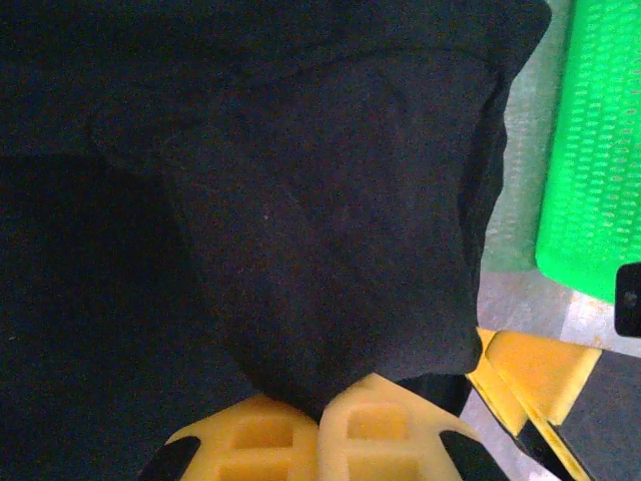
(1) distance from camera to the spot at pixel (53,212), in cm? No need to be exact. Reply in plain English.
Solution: The camera is separated from the spot at pixel (53,212) by 11 cm.
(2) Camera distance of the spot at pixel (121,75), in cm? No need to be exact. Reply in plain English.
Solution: The camera is separated from the spot at pixel (121,75) by 11 cm.
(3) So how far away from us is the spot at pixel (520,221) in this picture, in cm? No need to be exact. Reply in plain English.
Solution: In camera coordinates, the spot at pixel (520,221) has a depth of 34 cm.
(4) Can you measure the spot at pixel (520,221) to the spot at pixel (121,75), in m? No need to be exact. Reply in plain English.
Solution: The segment joining the spot at pixel (520,221) and the spot at pixel (121,75) has a length of 0.33 m.
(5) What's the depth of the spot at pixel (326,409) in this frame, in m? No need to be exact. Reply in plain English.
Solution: The spot at pixel (326,409) appears at a camera distance of 0.07 m.
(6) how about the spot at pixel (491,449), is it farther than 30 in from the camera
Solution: no
